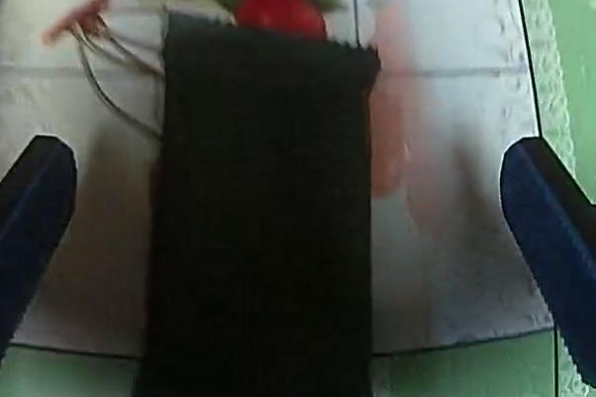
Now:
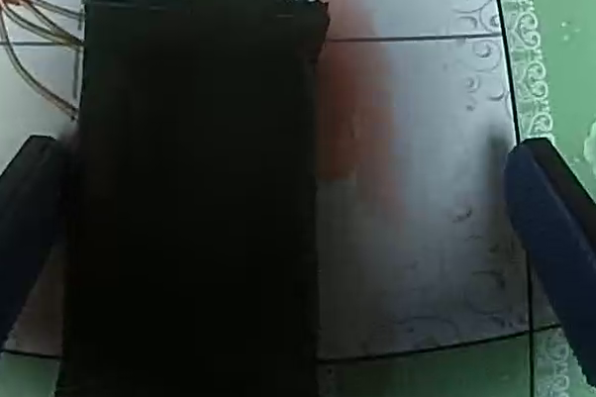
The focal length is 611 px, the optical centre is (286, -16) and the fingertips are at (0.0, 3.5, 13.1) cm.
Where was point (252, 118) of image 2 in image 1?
[319, 142]
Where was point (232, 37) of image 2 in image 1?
[295, 72]
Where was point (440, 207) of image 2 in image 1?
[477, 220]
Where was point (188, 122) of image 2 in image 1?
[264, 146]
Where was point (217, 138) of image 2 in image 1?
[289, 160]
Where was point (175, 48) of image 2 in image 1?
[251, 80]
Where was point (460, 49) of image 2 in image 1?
[494, 82]
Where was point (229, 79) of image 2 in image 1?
[299, 108]
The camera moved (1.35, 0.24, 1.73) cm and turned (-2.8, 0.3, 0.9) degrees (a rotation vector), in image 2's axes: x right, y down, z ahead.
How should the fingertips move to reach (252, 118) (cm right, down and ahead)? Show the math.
Same point in image 1: (319, 142)
Lens distortion: small
Corrected for the turn = (319, 142) rotated by (2.8, -0.3, -0.9) degrees = (318, 110)
Disparity in x = 318 - 252 = 66 px
Pixels from centre = 318 - 286 = 32 px
Depth = (focal length * move right - pixels from centre * move ahead) / disparity = (611 * 1.35 - 32 * 1.73) / 66 = (824.85 - 55.36) / 66 = 769.49 / 66 = 11.7 cm
Right of the camera = (x - centre x) * depth / focal length = (252 - 286) * 11.7 / 611 = -0.7 cm
Down from the camera = (y - centre y) * depth / focal length = (118 - (-16)) * 11.7 / 611 = 2.6 cm
Offset = (right, down, depth) - fingertips = (-0.7, 2.6, 11.7) - (0.0, 3.5, 13.1) = (-0.7, -0.9, -1.4) cm
Between the fingers? maybe
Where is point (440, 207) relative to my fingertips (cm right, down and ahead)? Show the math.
Same point in image 1: (477, 220)
Lens distortion: too large to triangulate
Estimated depth: about 11.5 cm
Right of the camera: about 3.1 cm
Down from the camera: about 4.5 cm
Offset = (right, down, depth) - fingertips = (3.1, 4.5, 11.5) - (0.0, 3.5, 13.1) = (3.1, 1.0, -1.6) cm
Between the fingers? maybe
